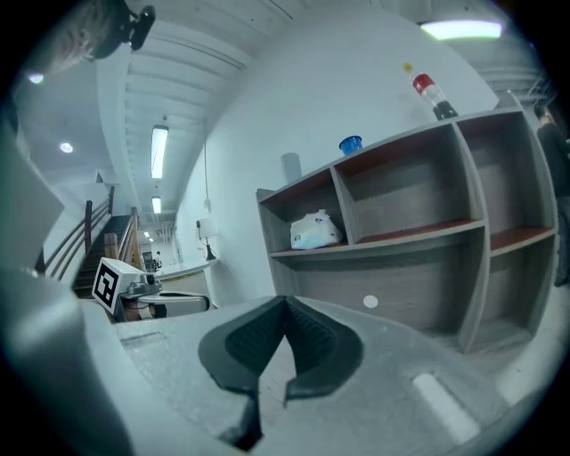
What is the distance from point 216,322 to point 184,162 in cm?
316.1

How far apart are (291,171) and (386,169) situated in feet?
0.992

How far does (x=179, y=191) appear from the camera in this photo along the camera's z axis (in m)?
2.862

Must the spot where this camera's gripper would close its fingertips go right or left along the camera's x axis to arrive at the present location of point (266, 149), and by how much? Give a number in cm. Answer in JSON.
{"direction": "left", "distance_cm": 9.5}

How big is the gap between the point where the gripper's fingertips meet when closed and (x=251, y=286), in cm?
85.9

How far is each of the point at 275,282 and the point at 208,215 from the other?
46.54 inches

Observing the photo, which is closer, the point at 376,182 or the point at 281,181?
the point at 376,182

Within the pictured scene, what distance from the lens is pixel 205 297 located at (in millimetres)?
173

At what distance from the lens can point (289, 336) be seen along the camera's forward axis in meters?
0.094

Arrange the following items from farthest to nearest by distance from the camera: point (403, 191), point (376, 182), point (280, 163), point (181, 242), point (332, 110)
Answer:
point (181, 242), point (280, 163), point (332, 110), point (376, 182), point (403, 191)

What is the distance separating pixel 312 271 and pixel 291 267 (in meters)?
0.094

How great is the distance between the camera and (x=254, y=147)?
731 millimetres

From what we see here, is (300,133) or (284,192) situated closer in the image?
(284,192)

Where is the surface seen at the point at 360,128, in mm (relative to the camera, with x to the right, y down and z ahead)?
(251, -337, 356)

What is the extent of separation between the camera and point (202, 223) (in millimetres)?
1042

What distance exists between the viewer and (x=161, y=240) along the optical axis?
423.8cm

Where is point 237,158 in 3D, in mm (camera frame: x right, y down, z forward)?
(-345, -498, 865)

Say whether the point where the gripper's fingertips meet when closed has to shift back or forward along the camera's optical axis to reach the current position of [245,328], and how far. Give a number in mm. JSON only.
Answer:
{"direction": "back", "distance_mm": 46}

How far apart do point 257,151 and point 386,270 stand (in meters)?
0.828

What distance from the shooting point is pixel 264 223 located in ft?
1.698

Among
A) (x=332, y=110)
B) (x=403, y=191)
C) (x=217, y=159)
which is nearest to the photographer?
(x=403, y=191)

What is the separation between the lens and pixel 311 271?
53.1cm

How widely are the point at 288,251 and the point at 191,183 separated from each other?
217.3 centimetres

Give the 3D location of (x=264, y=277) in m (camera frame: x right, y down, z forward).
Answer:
(-0.127, 0.287, 0.760)

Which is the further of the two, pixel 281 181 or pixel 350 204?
pixel 281 181

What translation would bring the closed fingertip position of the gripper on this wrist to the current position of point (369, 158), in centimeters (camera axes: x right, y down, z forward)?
(22.2, -23.3, 18.4)

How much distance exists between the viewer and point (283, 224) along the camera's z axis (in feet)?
1.946
